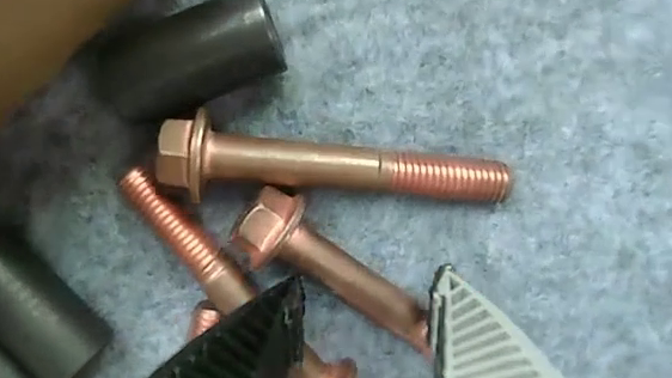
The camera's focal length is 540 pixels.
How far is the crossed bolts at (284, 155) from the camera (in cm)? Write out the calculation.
True size ≈ 6.0 cm
Edge pixels: (157, 156), (444, 155)
Size in the image = sqrt((444 - 157)^2 + (156 - 155)^2) = 287 px
Depth = focal length * true size / size in the image = 540 * 6.0 / 287 = 11.3 cm
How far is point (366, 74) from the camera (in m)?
0.117
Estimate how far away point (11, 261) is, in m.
0.116
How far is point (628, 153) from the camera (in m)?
0.121
